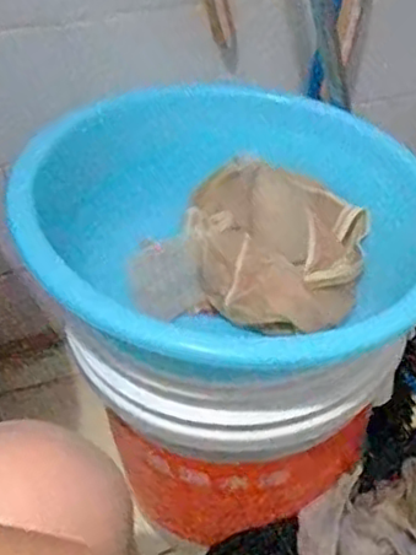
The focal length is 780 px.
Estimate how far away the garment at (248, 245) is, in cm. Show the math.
Opposite edges: (130, 259), (362, 259)
True span ≈ 20.0 cm
Apparent span = 362 - 130 = 232 px
Depth = focal length · true span / apparent span = 780 · 20.0 / 232 = 67.2 cm
